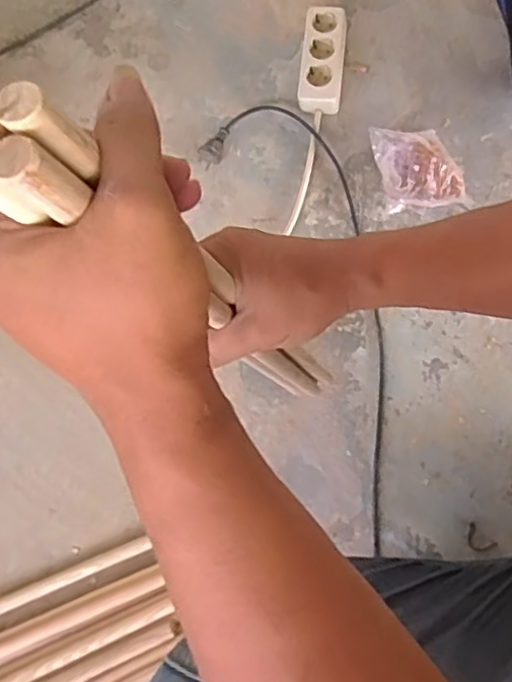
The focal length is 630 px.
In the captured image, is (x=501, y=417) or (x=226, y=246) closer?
(x=226, y=246)

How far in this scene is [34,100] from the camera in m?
0.195

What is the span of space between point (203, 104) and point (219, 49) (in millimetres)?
102

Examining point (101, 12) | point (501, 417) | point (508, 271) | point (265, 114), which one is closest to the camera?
point (508, 271)

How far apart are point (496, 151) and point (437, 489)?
45.0 centimetres

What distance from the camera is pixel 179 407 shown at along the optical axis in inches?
9.21

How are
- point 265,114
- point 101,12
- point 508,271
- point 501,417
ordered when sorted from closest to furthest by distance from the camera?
point 508,271
point 501,417
point 265,114
point 101,12

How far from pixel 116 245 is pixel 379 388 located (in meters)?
0.606

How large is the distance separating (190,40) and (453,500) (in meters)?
0.763

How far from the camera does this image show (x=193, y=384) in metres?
0.237

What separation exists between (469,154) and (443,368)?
300 millimetres

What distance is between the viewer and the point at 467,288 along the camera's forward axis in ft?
1.230

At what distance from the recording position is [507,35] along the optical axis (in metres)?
0.820

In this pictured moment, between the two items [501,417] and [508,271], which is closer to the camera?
[508,271]

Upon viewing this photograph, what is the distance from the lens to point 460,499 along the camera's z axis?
0.741 metres

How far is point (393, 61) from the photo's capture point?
85.7 centimetres

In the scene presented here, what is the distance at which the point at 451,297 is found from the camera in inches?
15.23

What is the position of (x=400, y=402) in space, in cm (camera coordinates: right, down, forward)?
(18.3, 7.2, 77.6)

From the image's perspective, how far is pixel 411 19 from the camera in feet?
2.822

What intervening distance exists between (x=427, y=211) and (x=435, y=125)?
141mm

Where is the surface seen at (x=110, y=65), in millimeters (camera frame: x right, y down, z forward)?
(-221, -430, 960)

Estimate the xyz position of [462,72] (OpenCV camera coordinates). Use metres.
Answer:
(0.302, -0.393, 0.835)
